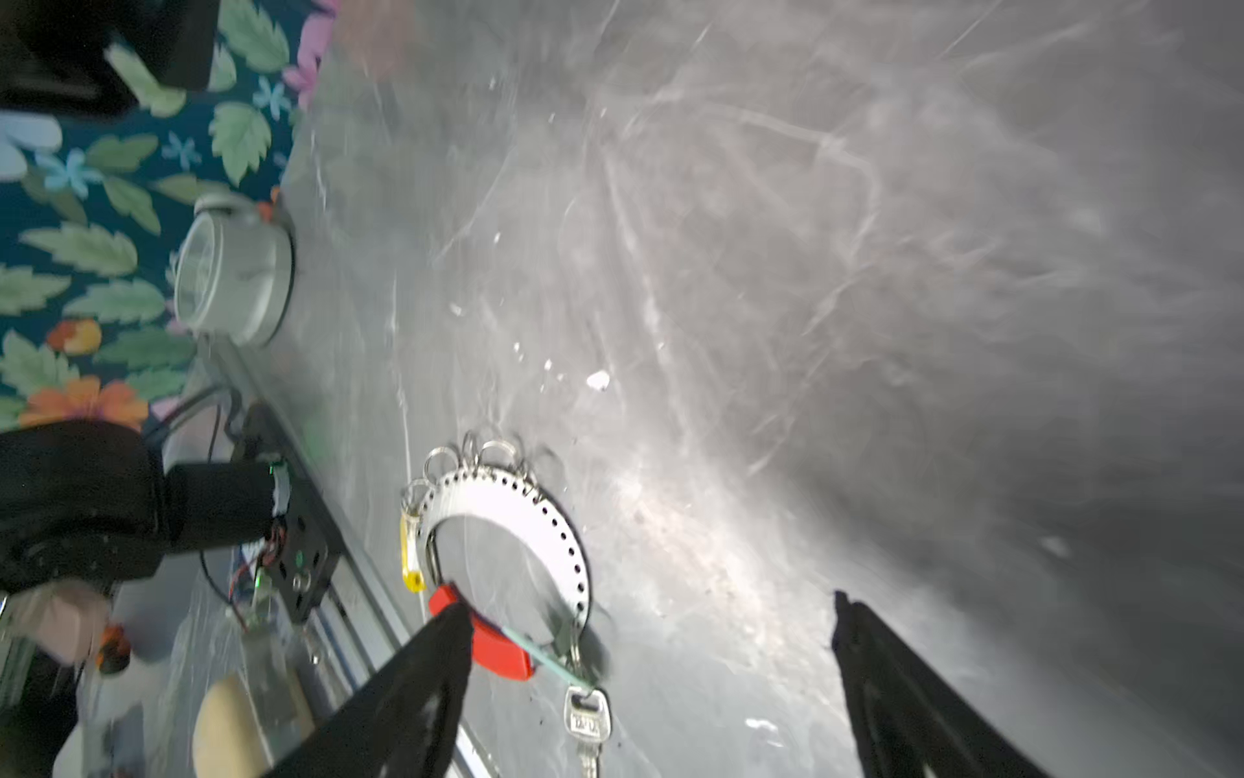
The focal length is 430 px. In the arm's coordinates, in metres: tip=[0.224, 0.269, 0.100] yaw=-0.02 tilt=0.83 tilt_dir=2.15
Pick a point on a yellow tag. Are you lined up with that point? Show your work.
Yellow tag: pixel (412, 576)
Where the gripper would land if lowered vertically: (766, 554)
Error right in the picture ≈ -0.221 m
Error up in the picture ≈ -0.031 m
Picture right, in the arm's axes = (cos(yaw), sin(yaw)) = (cos(-0.02), sin(-0.02)) = (1.000, -0.020)
Picture up, in the arm's axes = (-sin(yaw), cos(yaw)) = (0.020, 1.000)
Move = error right × picture right + error up × picture up = -0.221 × (1.000, -0.020) + (-0.031) × (0.020, 1.000) = (-0.222, -0.027) m
Target = tip + move = (0.224, 0.269) + (-0.222, -0.027) = (0.002, 0.242) m
Length of the move = √((-0.222)² + (-0.027)²) = 0.224 m
Lined up (within 0.02 m)? 0.224 ≥ 0.02, so no
